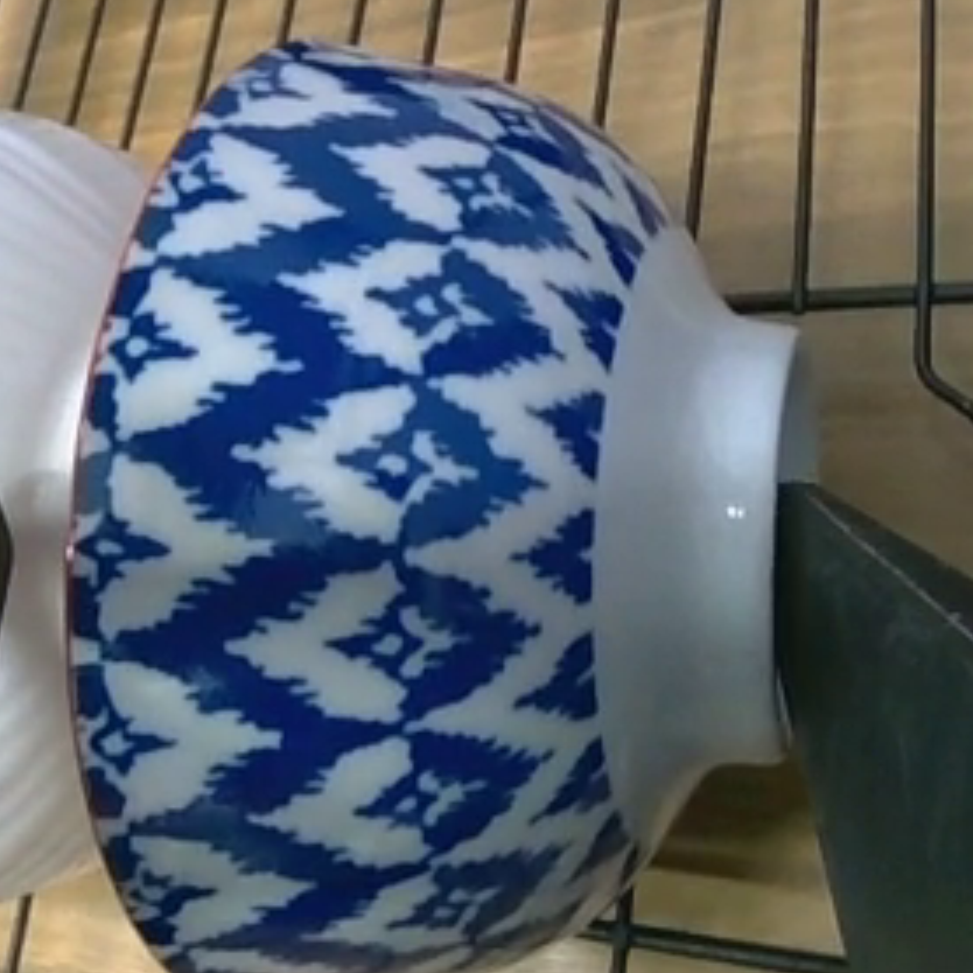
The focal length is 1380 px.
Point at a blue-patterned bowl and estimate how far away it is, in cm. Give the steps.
Position in the image: (404, 477)
Opposite edges: (79, 514), (767, 552)
Size in the image = sqrt((767 - 79)**2 + (552 - 514)**2) = 689 px
True size ~ 6.5 cm
Depth = focal length * true size / size in the image = 1380 * 6.5 / 689 = 13.0 cm
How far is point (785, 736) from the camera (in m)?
0.14
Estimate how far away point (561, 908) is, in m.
0.14
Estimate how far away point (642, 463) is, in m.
0.13
